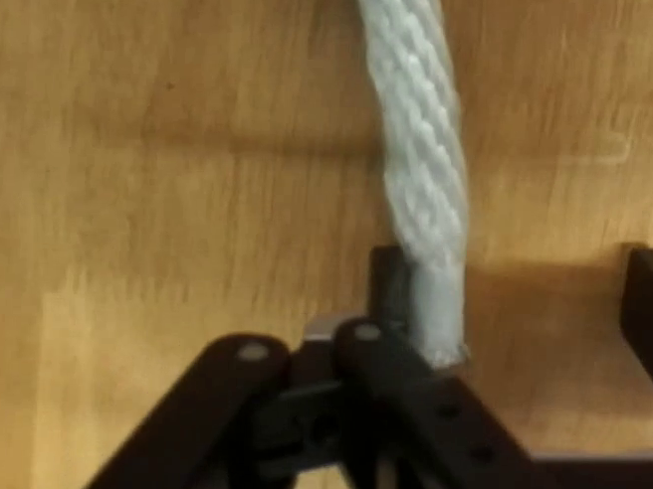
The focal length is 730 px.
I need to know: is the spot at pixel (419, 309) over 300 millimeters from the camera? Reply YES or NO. NO
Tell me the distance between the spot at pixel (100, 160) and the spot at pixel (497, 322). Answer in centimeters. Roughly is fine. 10 centimeters
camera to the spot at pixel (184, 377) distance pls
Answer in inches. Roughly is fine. 4 inches
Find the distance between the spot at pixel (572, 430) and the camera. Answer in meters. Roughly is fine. 0.17 meters
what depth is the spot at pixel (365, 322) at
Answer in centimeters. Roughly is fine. 13 centimeters
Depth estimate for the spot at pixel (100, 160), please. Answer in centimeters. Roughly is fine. 17 centimeters
